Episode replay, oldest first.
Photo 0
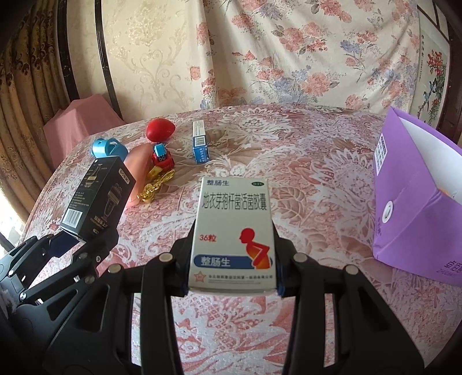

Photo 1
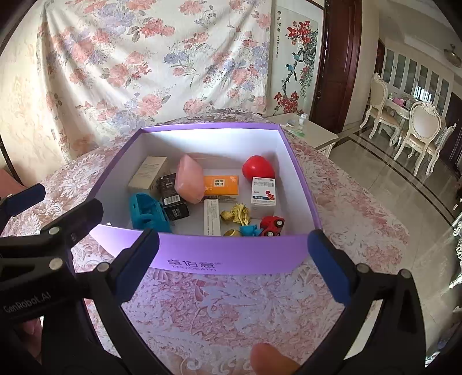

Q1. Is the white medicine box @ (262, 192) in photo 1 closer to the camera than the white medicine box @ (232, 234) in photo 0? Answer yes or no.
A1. No

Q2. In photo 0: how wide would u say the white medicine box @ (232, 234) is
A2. 40 mm

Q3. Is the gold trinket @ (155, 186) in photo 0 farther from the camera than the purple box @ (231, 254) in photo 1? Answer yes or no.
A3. Yes

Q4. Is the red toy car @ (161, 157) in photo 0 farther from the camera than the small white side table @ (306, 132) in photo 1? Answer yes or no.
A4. No

